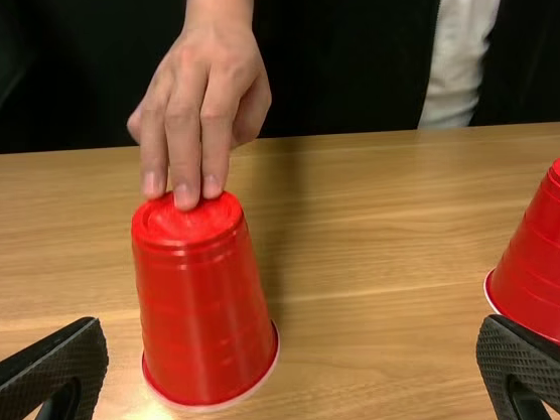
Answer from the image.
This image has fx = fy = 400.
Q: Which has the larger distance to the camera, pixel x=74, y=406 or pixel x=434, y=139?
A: pixel x=434, y=139
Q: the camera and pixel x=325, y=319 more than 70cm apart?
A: no
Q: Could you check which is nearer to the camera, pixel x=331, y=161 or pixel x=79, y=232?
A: pixel x=79, y=232
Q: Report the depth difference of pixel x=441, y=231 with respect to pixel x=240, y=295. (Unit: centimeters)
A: 16cm
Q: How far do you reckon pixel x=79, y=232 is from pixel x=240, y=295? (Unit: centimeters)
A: 26cm
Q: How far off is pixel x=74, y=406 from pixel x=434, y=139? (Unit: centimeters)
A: 61cm
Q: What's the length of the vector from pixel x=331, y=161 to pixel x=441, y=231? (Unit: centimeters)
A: 19cm
